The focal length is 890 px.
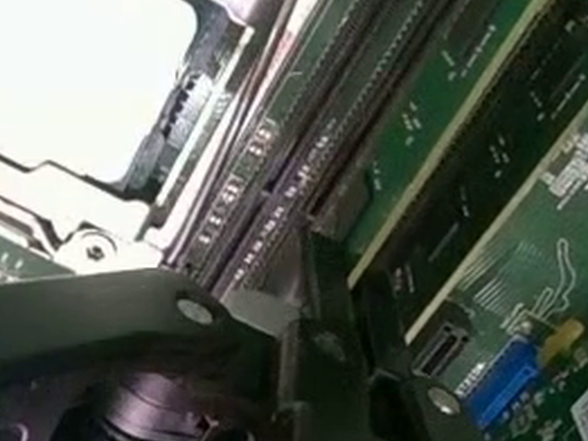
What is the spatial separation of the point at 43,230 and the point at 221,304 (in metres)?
0.075

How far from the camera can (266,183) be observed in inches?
7.10

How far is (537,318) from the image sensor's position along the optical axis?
0.193m

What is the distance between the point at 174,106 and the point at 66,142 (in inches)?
0.87

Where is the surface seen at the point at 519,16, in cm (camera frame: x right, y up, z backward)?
(3.6, 3.2, -14.8)

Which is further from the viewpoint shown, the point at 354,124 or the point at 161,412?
the point at 354,124

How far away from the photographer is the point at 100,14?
16.1 cm

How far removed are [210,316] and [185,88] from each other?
0.064 meters

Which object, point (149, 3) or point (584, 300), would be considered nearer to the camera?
point (149, 3)

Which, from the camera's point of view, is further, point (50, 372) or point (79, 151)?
point (79, 151)

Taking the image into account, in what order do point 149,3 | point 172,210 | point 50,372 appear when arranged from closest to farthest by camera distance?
point 50,372
point 149,3
point 172,210

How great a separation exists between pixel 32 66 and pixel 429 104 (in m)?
0.072

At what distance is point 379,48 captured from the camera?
0.553ft

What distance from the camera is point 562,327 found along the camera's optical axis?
7.42 inches

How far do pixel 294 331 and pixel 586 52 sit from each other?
6.7cm

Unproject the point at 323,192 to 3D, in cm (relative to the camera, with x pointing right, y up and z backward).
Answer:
(0.6, 0.5, -18.0)

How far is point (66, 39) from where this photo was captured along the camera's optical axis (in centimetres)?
16.3

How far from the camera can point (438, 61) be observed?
166mm

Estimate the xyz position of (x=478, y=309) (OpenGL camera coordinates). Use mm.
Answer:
(40, -19, -192)

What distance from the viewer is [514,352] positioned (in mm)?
195

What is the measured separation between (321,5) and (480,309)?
0.238ft

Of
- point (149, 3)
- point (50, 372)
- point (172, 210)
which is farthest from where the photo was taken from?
point (172, 210)

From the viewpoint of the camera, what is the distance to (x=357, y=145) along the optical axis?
17.6 centimetres
